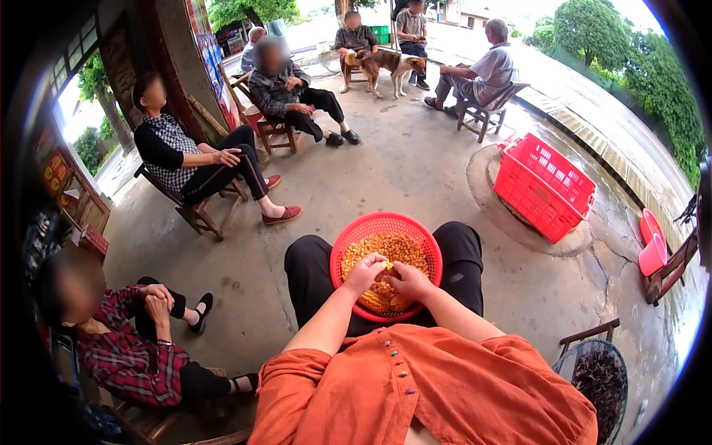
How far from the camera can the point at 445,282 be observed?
1.816 feet

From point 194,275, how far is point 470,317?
1456 mm

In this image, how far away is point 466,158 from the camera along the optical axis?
1.637 m

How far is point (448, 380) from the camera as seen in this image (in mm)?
239

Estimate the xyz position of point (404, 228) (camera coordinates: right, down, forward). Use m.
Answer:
(0.110, 0.038, 0.708)

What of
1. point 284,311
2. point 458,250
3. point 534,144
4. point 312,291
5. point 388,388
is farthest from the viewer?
point 534,144

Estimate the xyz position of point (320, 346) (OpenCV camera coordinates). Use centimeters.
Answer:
(-9.5, 25.3, 38.6)

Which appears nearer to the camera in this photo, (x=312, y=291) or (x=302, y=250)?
(x=312, y=291)

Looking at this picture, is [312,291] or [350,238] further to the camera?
[350,238]

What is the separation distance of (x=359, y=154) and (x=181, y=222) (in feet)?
4.919

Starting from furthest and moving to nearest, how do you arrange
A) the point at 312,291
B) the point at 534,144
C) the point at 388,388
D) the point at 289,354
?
1. the point at 534,144
2. the point at 312,291
3. the point at 289,354
4. the point at 388,388

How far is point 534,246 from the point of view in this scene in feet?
3.688

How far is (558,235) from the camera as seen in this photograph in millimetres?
1005

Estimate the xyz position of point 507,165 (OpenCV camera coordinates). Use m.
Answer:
(0.786, -0.286, 1.102)

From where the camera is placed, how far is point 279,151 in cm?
173.3

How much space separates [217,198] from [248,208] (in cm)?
38.2

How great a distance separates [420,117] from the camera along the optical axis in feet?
6.763

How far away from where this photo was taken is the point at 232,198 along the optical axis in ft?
4.435

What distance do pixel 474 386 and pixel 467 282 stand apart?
355 millimetres

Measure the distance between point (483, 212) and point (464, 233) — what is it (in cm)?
77.6

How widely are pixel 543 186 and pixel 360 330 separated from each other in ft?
3.721

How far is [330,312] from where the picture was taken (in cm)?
45.5

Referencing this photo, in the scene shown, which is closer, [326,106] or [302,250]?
[302,250]
